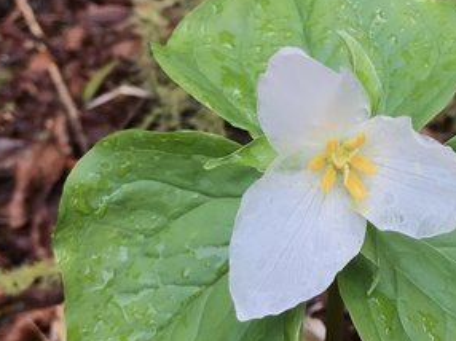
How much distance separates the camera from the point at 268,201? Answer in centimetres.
Approximately 43.7 centimetres.

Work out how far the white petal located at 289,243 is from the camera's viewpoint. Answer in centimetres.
The camera is 43.3 centimetres from the white petal located at 289,243.

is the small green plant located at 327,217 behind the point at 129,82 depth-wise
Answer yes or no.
no

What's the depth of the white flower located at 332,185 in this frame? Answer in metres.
About 0.444 metres.

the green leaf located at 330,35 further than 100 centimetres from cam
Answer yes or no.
no

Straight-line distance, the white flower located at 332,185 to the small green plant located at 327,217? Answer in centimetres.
approx 1.2 centimetres

